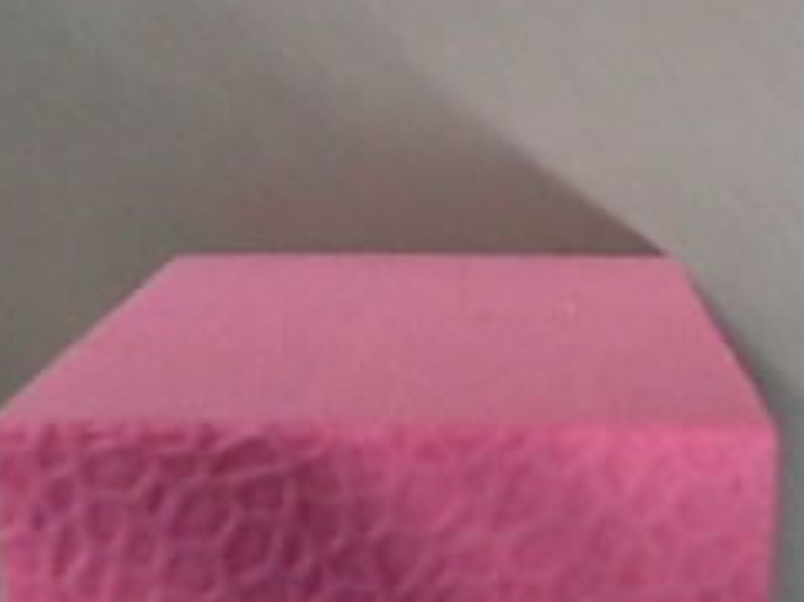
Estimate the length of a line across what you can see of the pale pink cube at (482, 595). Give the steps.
Real size: about 5.7 cm
Edge pixels: (1, 595), (765, 595)
Apparent size = 765 - 1 = 764 px
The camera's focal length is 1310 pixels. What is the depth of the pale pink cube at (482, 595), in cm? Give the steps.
Distance = focal length * real size / apparent size = 1310 * 5.7 / 764 = 9.8 cm
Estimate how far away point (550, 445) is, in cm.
9.4
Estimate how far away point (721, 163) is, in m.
0.157
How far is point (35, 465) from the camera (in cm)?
9.4
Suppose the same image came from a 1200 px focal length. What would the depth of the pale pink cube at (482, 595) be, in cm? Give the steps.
Distance = focal length * real size / apparent size = 1200 * 5.7 / 764 = 9.0 cm
